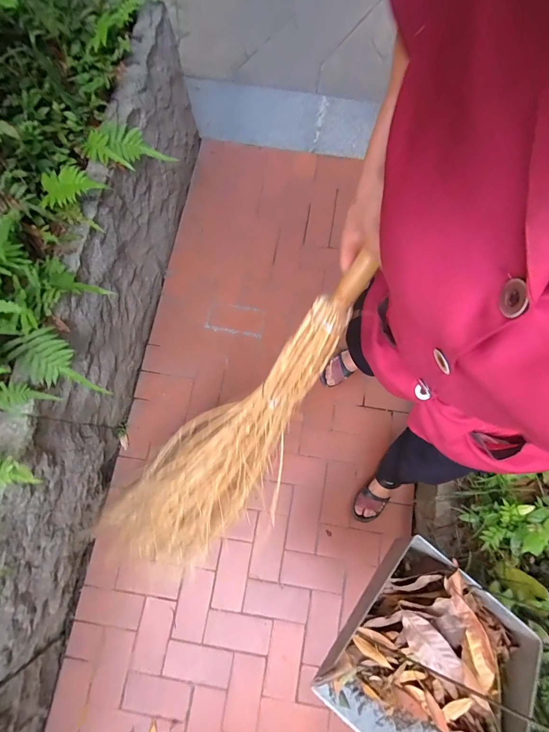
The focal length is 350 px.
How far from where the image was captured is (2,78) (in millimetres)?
768

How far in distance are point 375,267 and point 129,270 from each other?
811 millimetres

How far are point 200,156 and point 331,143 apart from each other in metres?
0.528

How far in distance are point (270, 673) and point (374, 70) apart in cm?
220.6

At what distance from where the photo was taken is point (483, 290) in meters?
0.200

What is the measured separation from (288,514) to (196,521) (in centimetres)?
43.6

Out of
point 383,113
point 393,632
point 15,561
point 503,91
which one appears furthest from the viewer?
point 15,561

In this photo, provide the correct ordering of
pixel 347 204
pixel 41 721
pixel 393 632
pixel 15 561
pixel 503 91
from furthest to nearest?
pixel 347 204 > pixel 41 721 > pixel 15 561 > pixel 393 632 > pixel 503 91

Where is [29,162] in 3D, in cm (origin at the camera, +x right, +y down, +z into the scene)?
(-53.9, -44.7, 78.0)

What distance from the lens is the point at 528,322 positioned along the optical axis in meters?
0.183

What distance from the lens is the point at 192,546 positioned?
2.392 feet

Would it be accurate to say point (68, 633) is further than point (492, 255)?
Yes

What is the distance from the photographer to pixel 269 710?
94.2cm

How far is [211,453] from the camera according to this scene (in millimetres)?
663

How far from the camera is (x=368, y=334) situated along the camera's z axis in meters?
0.483

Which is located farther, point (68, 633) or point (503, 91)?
point (68, 633)

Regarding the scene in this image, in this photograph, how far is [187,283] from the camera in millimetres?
1306

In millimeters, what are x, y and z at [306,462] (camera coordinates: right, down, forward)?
(105, 318, 1126)

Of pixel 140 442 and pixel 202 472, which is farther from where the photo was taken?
pixel 140 442

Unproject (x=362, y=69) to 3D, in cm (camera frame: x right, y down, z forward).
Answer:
(36.7, -122.7, 145.7)

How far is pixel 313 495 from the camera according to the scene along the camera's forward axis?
3.585ft

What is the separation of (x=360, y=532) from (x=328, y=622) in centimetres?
26.6

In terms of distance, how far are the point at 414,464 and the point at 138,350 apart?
0.896 metres
